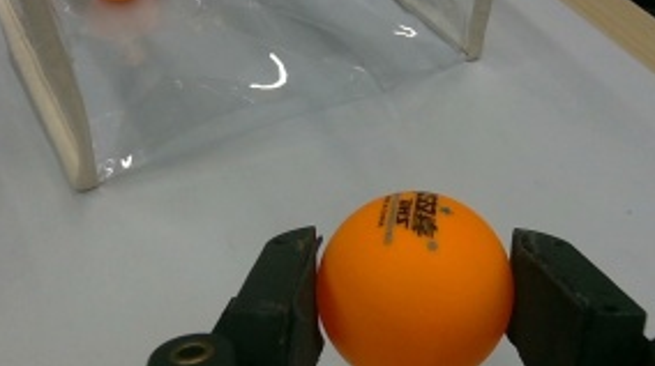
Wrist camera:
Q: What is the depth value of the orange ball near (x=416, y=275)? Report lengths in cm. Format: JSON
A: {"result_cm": 7.7}
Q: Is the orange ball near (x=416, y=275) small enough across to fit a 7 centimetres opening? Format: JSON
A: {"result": true}
